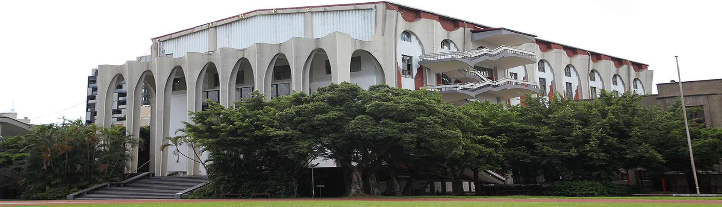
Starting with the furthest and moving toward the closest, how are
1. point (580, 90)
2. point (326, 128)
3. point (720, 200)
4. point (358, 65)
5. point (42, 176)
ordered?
point (580, 90), point (358, 65), point (42, 176), point (326, 128), point (720, 200)

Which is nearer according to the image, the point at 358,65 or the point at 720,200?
the point at 720,200

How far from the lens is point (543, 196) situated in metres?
29.2

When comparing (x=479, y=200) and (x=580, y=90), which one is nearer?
(x=479, y=200)

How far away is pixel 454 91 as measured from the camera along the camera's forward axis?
147ft

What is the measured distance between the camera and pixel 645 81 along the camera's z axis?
7544 cm

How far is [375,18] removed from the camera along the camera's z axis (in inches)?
1887

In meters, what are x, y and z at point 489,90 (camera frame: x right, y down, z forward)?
(11.05, -1.15, 46.47)

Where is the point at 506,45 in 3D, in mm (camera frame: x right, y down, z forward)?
(15039, -5996, 55750)

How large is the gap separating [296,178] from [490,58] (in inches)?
870

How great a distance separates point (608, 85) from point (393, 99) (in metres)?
47.8

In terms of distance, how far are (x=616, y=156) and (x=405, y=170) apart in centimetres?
1338

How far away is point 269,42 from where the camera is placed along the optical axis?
167 feet

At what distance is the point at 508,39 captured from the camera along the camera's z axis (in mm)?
53906

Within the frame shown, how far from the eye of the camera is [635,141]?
3108cm

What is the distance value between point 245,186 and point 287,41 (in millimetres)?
15657

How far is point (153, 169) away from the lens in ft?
171

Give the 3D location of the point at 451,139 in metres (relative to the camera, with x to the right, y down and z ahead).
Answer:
(4.92, 1.97, 29.39)

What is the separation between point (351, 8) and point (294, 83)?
9512 mm

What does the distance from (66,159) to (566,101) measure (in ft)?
119

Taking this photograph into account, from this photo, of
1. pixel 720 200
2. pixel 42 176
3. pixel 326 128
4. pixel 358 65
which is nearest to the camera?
pixel 720 200

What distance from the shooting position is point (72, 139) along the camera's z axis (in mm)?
40875
